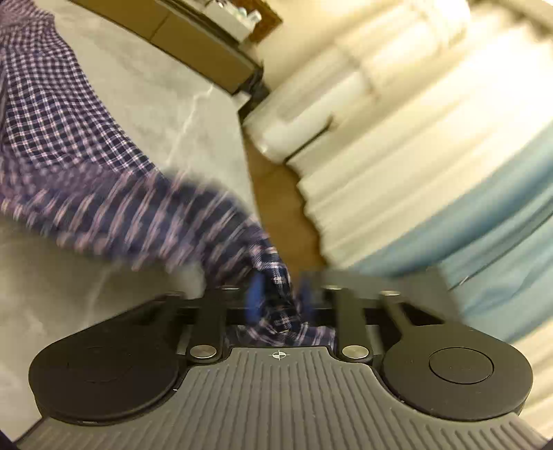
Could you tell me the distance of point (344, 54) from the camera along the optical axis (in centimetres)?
117.8

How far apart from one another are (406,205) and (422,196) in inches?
3.61

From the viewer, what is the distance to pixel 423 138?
1130 millimetres

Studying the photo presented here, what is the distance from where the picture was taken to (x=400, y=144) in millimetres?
1241

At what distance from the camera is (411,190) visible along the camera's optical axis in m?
1.143

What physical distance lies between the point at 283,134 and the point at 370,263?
874 mm

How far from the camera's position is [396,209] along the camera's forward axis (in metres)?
1.172

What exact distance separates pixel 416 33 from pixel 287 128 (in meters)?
0.954

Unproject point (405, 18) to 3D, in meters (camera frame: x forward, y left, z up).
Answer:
(0.961, -0.678, 1.134)

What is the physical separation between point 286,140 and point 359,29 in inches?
32.32

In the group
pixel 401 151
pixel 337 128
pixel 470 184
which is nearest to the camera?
pixel 470 184

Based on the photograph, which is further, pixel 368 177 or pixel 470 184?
pixel 368 177

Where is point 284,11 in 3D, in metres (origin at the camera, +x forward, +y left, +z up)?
(1.143, -0.009, 1.248)

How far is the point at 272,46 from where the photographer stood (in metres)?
1.334

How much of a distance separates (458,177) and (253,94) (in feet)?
3.836

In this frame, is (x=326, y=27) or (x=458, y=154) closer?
(x=458, y=154)

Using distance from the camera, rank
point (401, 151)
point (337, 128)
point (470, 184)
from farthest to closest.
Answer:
point (337, 128)
point (401, 151)
point (470, 184)

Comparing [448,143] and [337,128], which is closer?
[448,143]

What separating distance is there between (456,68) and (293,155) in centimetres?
118.7

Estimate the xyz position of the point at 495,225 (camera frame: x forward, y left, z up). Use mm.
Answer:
(970, -1060, -9)

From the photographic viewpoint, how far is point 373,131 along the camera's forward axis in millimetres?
1314

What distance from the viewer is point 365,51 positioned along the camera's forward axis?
1113 millimetres

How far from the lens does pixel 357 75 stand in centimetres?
117.5
